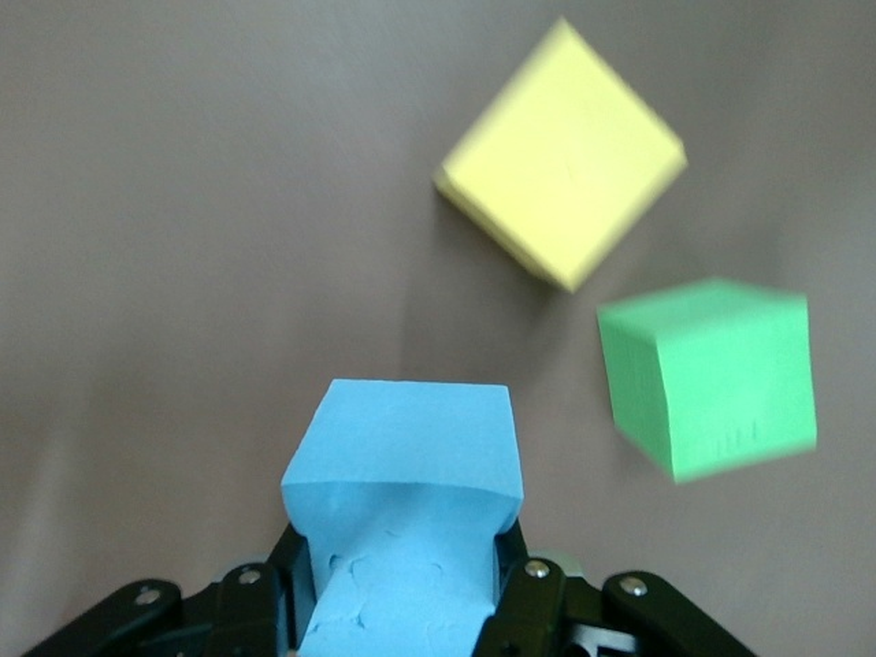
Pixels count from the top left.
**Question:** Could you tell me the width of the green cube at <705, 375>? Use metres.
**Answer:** about 0.082 metres

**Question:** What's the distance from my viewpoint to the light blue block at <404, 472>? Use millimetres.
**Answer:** about 126 millimetres

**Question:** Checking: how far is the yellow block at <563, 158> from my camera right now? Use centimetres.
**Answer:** about 17.9 centimetres

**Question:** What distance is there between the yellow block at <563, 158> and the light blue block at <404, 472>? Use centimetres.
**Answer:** about 11.8 centimetres

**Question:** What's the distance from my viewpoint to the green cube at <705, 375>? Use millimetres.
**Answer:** about 203 millimetres

